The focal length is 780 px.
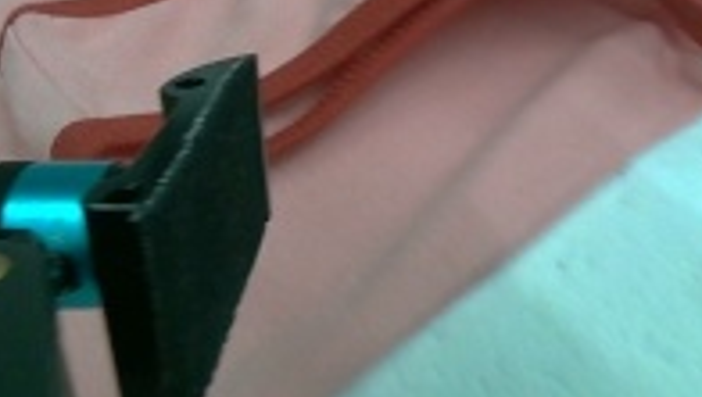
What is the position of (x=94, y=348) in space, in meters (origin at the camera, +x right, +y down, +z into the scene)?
(-0.041, 0.024, 0.133)

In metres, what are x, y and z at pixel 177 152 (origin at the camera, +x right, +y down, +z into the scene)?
(-0.018, -0.005, 0.082)

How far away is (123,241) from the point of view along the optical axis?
74 millimetres

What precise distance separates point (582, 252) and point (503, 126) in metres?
0.031

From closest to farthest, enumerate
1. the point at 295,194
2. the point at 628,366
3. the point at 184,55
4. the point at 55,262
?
the point at 55,262
the point at 628,366
the point at 295,194
the point at 184,55

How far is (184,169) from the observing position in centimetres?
8.2

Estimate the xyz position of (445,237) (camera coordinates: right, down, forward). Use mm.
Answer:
(19, 7, 153)

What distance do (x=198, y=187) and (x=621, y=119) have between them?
0.109 metres

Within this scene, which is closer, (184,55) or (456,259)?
(456,259)

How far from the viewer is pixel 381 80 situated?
17.6 centimetres

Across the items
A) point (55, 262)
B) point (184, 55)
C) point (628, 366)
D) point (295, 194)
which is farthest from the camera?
point (184, 55)

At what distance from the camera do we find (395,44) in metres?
0.164

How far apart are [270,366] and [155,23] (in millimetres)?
95

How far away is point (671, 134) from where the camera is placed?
16.4 cm

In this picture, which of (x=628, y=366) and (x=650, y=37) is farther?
(x=650, y=37)

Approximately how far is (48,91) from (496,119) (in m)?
0.099

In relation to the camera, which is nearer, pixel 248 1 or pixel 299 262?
pixel 299 262

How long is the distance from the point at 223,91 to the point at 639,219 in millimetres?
96

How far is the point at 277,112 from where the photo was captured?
170 mm

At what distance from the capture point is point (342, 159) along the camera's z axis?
0.166 m

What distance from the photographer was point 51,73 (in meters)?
0.181

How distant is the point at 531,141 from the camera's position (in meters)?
0.160

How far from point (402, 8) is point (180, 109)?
83mm
